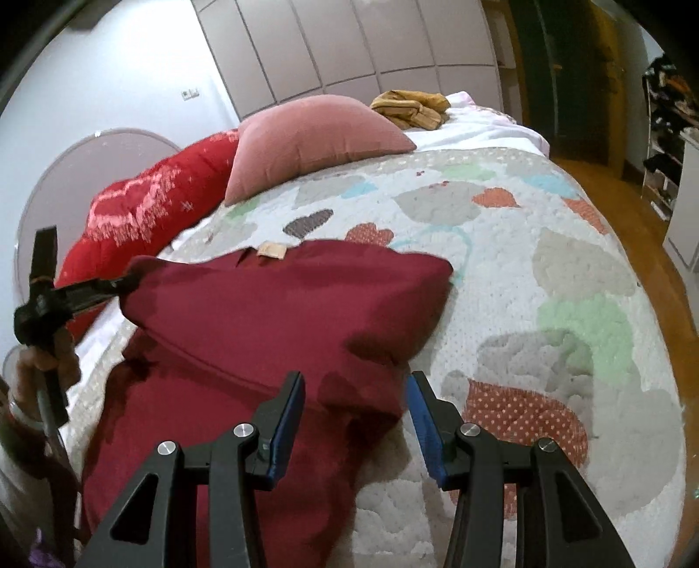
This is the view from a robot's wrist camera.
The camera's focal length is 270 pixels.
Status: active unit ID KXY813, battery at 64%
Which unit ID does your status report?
The active unit ID is KXY813.
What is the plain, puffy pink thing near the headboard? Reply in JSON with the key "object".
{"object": "pillow"}
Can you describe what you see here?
A hand-held gripper at the left holds part of a dark red garment over a bed with a patterned quilt, with pillows near the padded headboard and two open black and blue jaws in front.
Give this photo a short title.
Handling a garment on a bed
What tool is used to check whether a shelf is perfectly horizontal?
A spirit level
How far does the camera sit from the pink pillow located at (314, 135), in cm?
46.3cm, roughly.
